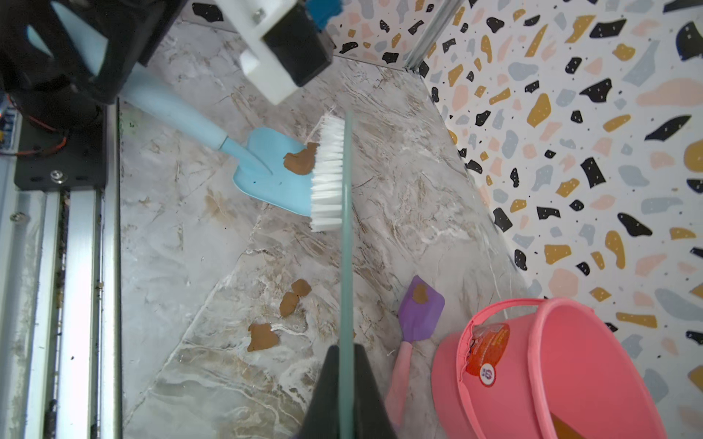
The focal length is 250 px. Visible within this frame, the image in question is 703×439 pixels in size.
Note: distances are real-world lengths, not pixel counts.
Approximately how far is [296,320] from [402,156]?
40.0 cm

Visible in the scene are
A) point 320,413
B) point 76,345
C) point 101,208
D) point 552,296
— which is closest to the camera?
point 320,413

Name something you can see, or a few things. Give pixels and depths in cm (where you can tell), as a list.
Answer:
- bucket [551,372]: 35.9 cm
- brush [328,171]
- purple trowel [420,311]: 40.2 cm

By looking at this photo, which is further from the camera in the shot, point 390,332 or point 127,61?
point 390,332

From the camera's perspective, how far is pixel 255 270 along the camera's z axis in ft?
1.10

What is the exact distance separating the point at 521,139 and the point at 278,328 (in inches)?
25.01

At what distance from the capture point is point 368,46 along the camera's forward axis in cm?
71.1

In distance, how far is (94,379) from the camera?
235 mm

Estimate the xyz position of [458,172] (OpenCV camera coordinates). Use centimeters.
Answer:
(29.0, -11.0, 63.7)

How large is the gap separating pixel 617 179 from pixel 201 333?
2.334 ft

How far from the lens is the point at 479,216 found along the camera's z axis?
1.971 ft

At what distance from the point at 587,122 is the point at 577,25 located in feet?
0.57

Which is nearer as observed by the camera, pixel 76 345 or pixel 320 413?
pixel 320 413

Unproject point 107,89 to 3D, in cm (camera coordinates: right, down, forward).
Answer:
(-13.9, -7.0, 14.3)

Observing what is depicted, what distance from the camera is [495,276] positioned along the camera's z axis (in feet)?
1.76

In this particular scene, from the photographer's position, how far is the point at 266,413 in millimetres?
278

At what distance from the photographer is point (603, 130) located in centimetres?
46.0

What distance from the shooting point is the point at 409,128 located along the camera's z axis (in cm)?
62.0
